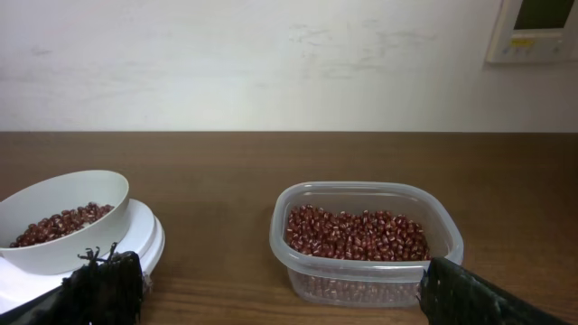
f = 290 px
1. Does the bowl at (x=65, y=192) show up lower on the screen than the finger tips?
no
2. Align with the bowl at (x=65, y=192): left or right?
left
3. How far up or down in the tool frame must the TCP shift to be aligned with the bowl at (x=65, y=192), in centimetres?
down 9.4 centimetres
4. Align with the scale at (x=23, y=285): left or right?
left
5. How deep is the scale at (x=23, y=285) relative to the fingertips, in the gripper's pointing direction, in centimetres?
11.4 centimetres
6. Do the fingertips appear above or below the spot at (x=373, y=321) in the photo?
above
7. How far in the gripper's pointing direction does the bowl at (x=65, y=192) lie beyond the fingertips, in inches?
8.1 inches
